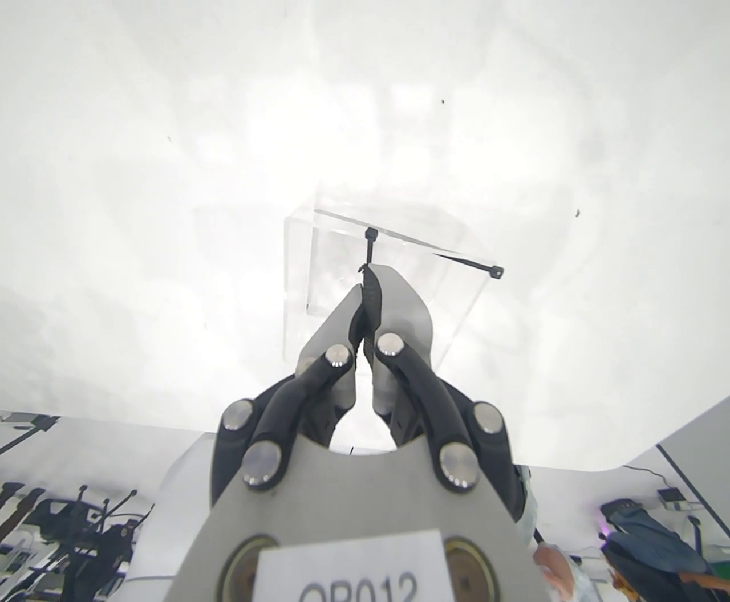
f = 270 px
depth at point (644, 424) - 24 cm.
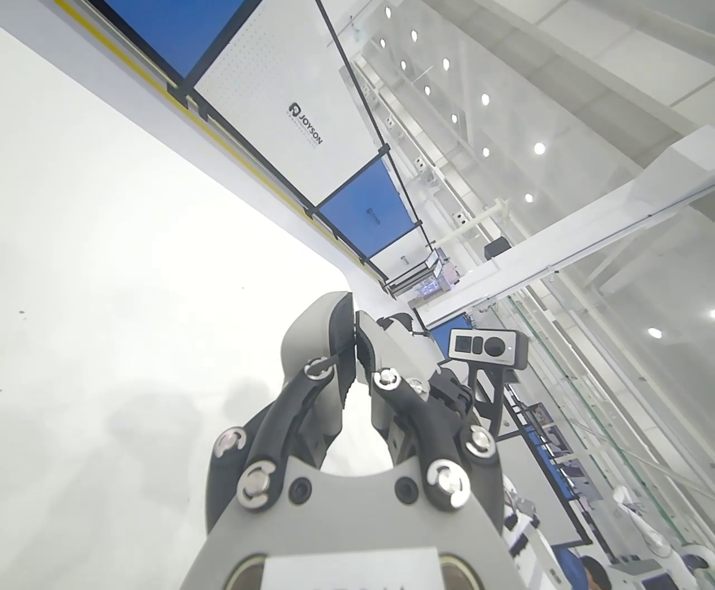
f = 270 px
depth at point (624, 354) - 343 cm.
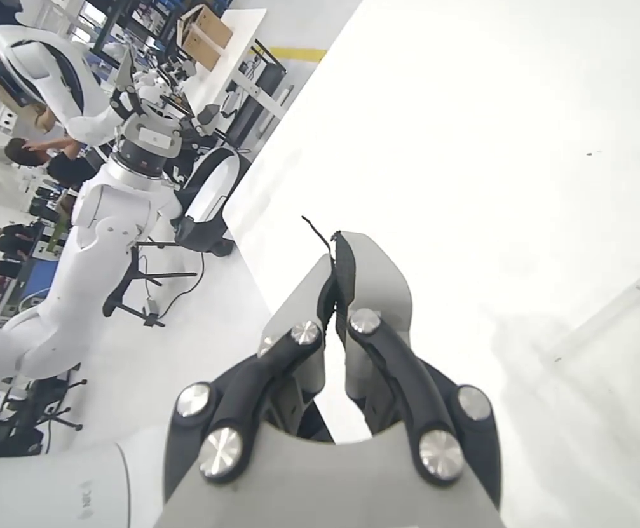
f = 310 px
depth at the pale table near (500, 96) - 29 cm.
